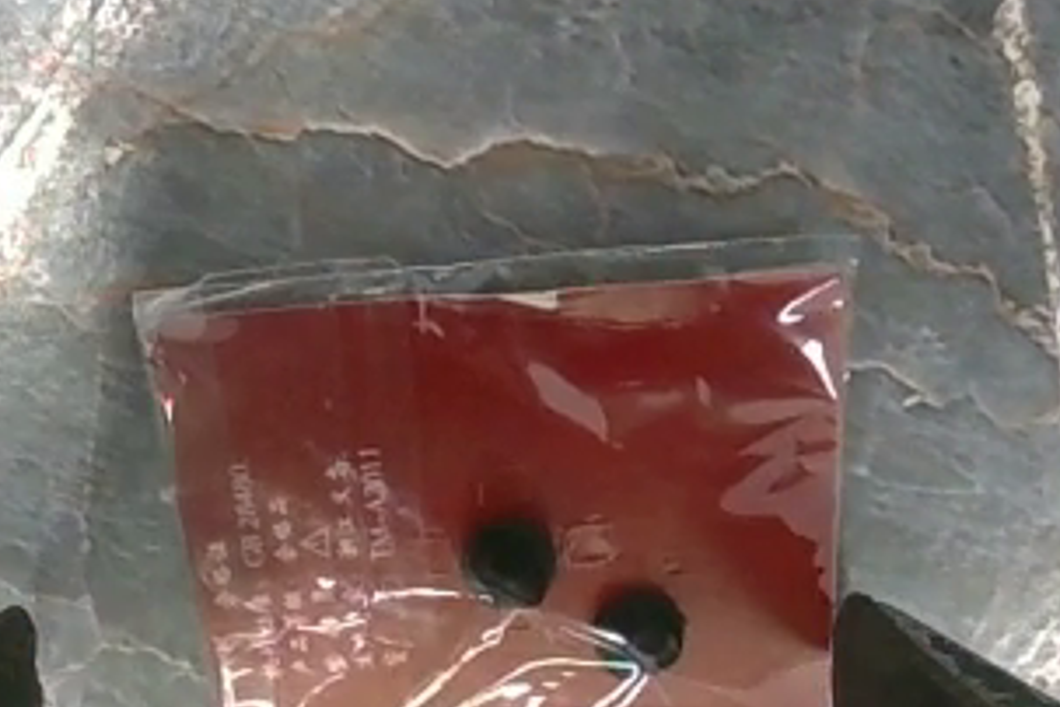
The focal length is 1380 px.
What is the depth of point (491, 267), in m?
0.14
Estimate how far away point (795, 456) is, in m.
0.14
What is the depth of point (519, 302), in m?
0.14
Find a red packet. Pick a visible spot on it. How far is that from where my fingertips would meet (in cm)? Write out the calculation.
Where the fingertips would meet: pixel (426, 652), depth: about 14.9 cm
Red packet: pixel (509, 537), depth: about 14.9 cm
Ahead = object depth - fingertip depth = 14.9 - 14.9 = 0.0 cm
Right of the fingertips: about 0.9 cm
Down from the fingertips: about -1.2 cm
Distance = sqrt(ahead^2 + right^2 + down^2) = sqrt(0.0^2 + 0.9^2 + (-1.2)^2) = 1.5 cm
